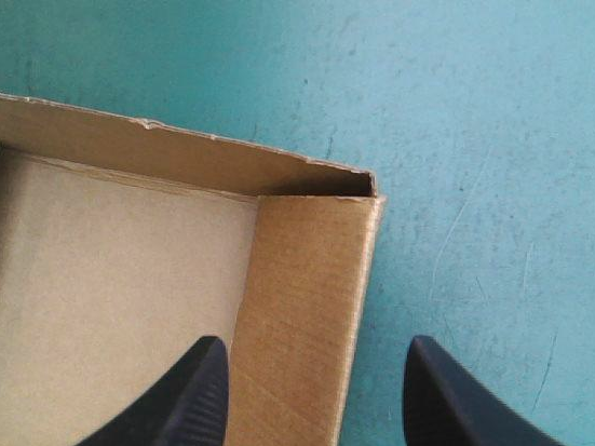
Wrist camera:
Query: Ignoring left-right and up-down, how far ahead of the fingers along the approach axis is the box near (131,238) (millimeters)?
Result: About 183 millimeters.
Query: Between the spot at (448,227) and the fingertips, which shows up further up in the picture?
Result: The spot at (448,227).
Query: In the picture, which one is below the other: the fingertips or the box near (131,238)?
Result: The fingertips.
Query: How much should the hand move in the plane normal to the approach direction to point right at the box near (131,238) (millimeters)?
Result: 103 millimeters left, 38 millimeters down.
